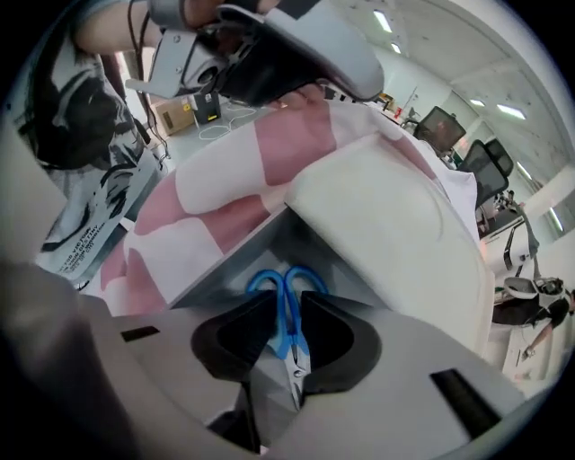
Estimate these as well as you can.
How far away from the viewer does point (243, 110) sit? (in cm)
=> About 174.5 centimeters.
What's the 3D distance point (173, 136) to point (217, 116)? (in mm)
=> About 704 millimeters.
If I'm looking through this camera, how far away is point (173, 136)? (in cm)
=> About 137.9 centimeters.
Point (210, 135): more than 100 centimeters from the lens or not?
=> Yes.
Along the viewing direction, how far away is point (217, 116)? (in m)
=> About 1.573 meters.
